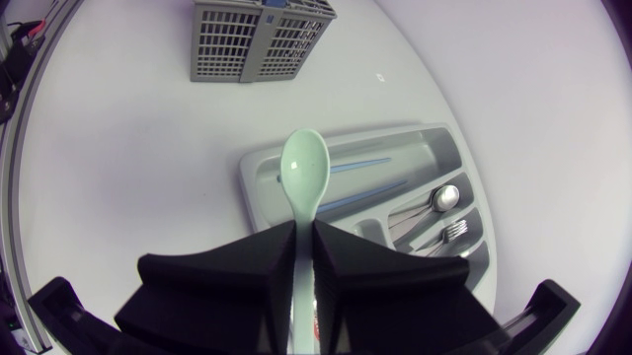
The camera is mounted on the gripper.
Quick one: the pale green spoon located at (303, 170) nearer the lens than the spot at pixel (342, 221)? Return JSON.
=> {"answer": true}
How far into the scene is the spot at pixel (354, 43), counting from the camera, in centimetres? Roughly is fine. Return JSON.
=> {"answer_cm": 41}
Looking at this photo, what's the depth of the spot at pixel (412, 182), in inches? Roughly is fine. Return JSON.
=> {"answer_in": 13}
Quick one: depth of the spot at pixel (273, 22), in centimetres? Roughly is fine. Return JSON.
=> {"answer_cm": 18}
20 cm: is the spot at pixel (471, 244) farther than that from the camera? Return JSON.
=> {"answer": true}
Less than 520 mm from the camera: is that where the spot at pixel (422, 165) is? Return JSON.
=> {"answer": true}
